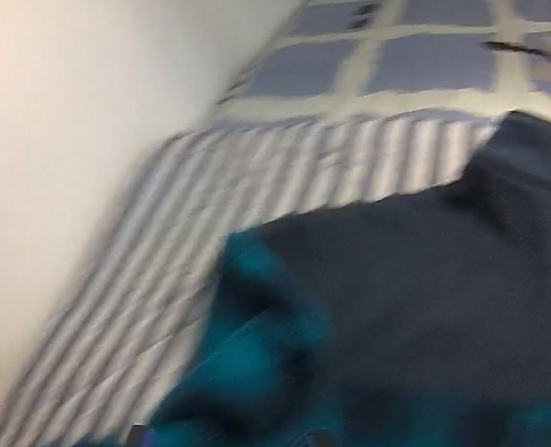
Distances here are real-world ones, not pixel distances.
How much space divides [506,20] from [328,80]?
225mm

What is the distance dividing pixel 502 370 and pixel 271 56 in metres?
0.44

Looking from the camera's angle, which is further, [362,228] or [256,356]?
[362,228]

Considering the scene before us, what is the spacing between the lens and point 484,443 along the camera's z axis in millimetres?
154

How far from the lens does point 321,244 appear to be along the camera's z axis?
25.6 centimetres

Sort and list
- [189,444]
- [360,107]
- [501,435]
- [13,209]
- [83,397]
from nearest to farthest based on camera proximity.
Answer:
[501,435] < [189,444] < [83,397] < [13,209] < [360,107]

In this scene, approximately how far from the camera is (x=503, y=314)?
189 millimetres

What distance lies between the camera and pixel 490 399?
16.5 centimetres

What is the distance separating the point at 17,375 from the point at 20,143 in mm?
184

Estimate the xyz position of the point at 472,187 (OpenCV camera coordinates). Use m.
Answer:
(0.115, -0.026, 0.240)

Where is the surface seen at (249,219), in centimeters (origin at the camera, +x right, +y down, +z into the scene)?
(-1.7, -0.3, 29.3)

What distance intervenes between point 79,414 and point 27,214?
16.8 centimetres

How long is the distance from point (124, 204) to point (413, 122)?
0.798ft

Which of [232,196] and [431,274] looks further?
[232,196]

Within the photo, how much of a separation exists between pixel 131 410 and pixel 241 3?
1.554 ft

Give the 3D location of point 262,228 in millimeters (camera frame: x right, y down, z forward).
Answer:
(-8, 3, 279)

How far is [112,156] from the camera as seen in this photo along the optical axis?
37.5cm

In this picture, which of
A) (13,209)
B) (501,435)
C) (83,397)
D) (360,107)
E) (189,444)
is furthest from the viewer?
(360,107)

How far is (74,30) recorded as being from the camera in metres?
0.32

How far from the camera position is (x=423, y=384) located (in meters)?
0.18

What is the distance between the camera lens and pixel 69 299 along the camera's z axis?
0.31 meters

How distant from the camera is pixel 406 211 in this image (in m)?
0.25

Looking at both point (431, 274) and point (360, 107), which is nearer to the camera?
point (431, 274)
